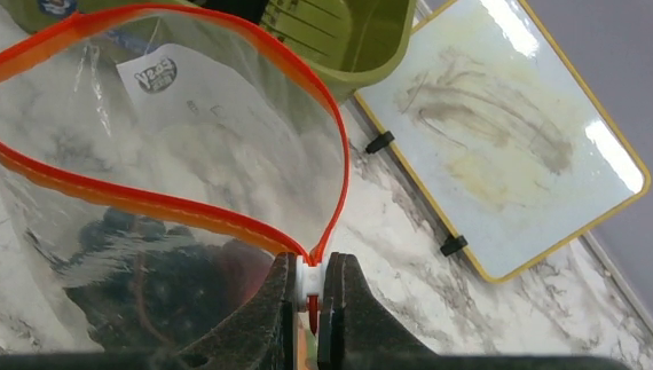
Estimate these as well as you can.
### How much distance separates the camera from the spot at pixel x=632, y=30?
55.8 cm

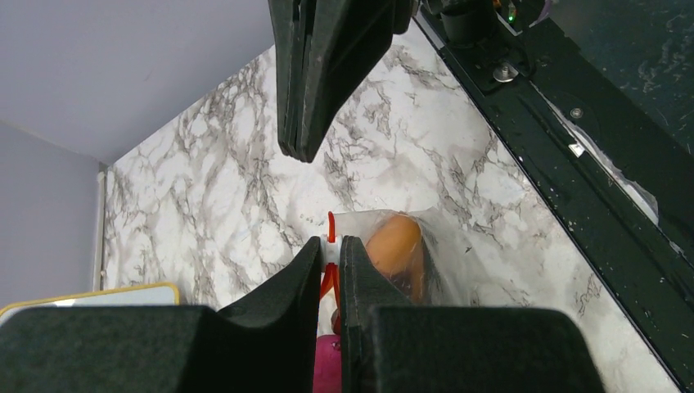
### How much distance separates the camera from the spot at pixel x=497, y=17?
46.0 cm

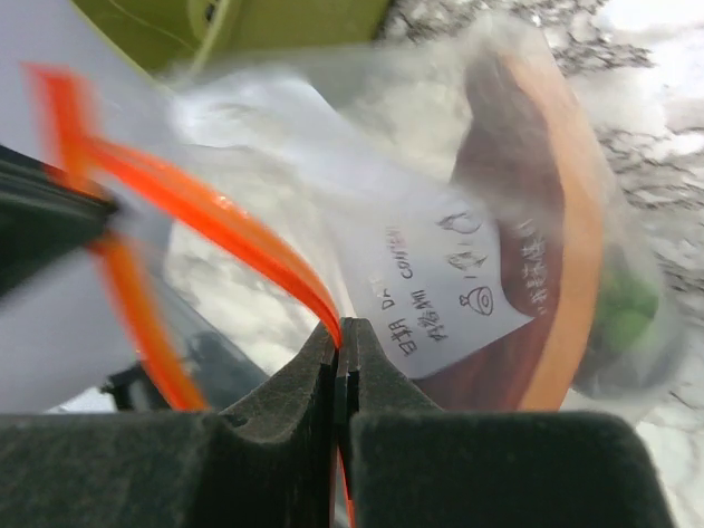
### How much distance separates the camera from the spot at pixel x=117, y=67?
62.3 cm

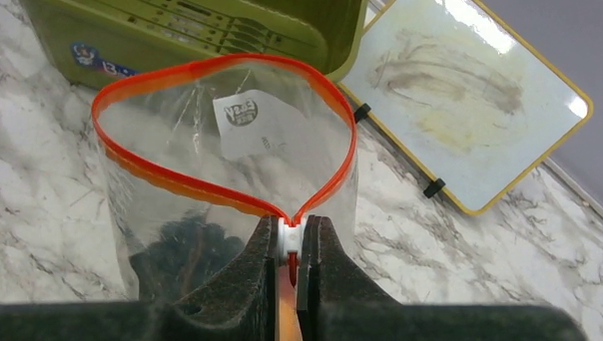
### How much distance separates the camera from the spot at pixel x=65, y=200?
48.3 cm

